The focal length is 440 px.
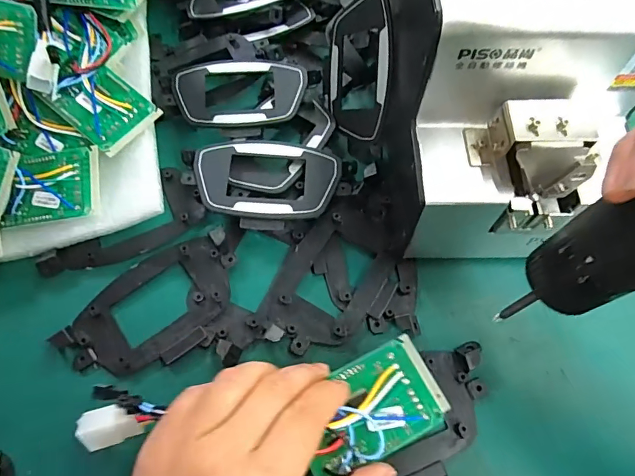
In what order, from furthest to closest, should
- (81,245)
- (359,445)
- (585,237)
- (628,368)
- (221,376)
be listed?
(81,245), (628,368), (359,445), (221,376), (585,237)

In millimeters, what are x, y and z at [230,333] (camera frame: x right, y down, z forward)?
(-55, 61, 277)

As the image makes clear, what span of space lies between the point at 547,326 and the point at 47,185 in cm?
34.1

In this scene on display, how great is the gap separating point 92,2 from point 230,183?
173 millimetres

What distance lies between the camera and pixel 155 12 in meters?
0.406

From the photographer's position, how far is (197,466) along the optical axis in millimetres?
182

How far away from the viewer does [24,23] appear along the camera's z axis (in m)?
0.295

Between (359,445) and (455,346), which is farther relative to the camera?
(455,346)

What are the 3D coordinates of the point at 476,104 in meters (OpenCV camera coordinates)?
(0.089, -0.075, 0.245)

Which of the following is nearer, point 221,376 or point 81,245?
point 221,376

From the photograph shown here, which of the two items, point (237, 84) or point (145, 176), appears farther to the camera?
point (237, 84)

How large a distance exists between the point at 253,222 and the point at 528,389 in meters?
0.205

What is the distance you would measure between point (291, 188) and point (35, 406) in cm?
21.1

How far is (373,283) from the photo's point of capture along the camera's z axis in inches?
11.58

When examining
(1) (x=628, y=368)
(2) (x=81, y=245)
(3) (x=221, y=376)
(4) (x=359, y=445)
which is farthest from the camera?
(2) (x=81, y=245)

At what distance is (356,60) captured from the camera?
367mm

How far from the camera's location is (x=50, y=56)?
0.286 meters

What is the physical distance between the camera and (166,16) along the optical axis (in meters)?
0.408

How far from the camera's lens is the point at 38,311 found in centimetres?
29.0

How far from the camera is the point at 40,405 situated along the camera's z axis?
0.867 ft

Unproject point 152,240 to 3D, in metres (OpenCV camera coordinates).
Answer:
(-0.117, 0.002, 0.311)

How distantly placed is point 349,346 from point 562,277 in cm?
14.0

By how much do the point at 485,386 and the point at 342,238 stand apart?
13.1 centimetres
